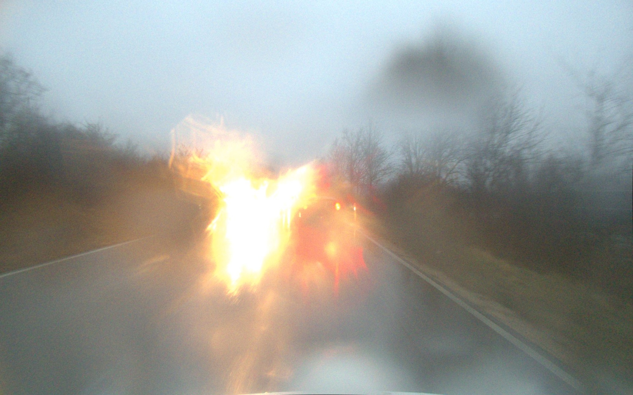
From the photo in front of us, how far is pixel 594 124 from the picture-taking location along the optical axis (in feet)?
40.8

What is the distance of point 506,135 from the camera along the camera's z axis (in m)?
19.4

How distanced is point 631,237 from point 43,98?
21.2 m

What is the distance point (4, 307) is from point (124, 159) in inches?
1048

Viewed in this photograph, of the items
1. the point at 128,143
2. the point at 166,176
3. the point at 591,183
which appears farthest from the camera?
the point at 166,176

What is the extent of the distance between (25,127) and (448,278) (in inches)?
779

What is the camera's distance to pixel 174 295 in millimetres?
8077

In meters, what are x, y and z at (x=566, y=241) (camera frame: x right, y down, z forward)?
(5.59, 1.02, 12.14)

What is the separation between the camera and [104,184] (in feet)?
88.3

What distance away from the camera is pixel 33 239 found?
16.1m

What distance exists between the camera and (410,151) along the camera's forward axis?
106 ft

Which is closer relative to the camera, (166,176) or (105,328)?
(105,328)

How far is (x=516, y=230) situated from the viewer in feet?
48.4

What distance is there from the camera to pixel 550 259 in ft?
42.6

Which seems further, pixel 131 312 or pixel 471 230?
pixel 471 230

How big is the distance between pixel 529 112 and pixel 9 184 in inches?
715

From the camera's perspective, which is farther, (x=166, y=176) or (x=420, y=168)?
(x=166, y=176)

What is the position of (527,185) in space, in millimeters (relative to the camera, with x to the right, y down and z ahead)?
(5787, -248, 14953)

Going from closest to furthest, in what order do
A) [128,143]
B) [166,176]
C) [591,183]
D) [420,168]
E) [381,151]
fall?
1. [591,183]
2. [420,168]
3. [128,143]
4. [166,176]
5. [381,151]

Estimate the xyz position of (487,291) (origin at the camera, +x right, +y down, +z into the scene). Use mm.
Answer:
(2808, 1571, 9011)

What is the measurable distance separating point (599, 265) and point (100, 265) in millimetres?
10242

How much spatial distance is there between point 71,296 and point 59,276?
2.18 meters

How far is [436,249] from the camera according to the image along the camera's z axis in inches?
637
